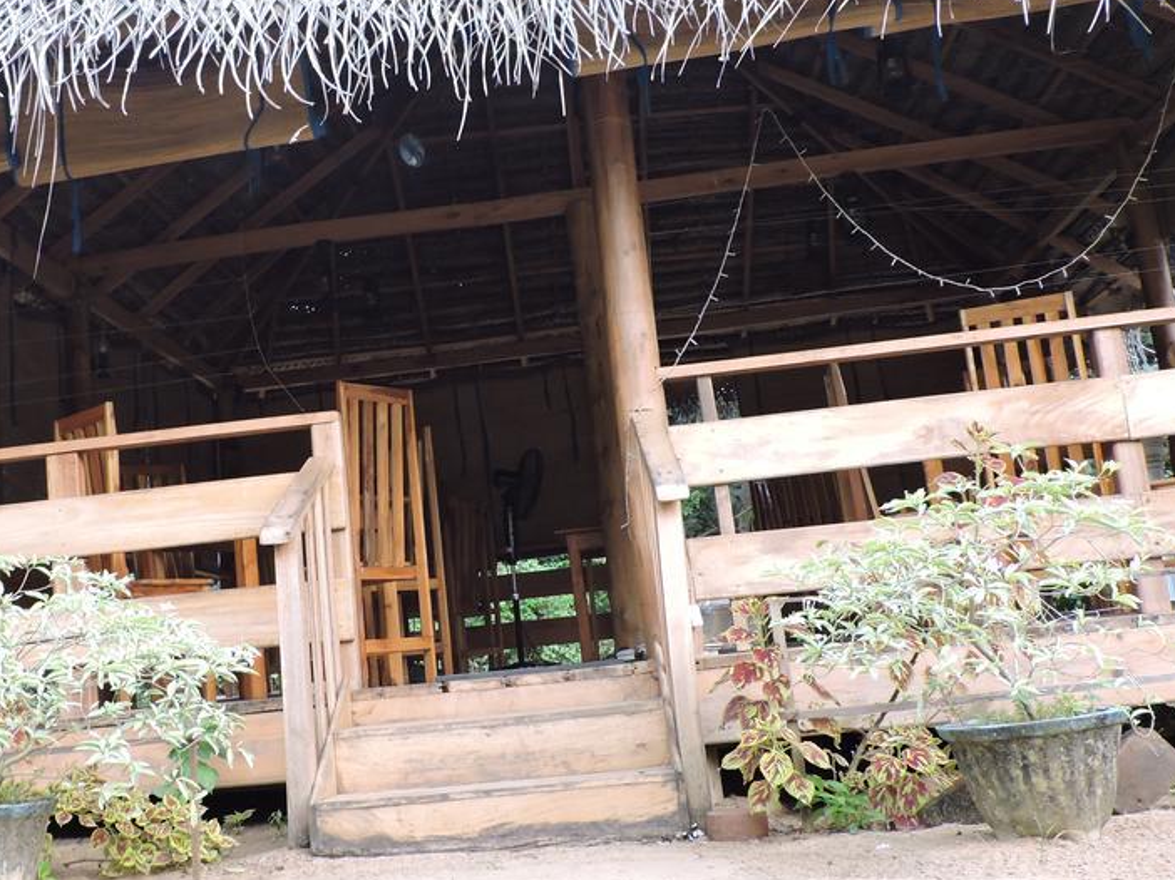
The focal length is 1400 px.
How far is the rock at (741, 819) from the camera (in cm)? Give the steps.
Edges: (703, 822), (769, 822)
Actual size ≈ 16.6 cm
Apparent size = 769 - 703 = 66 px
Depth = focal length * actual size / apparent size = 1400 * 16.6 / 66 = 352.1 cm
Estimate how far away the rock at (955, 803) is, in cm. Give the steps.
Edges: (919, 817), (983, 817)
Actual size ≈ 15.8 cm
Apparent size = 983 - 919 = 64 px
Depth = focal length * actual size / apparent size = 1400 * 15.8 / 64 = 345.6 cm
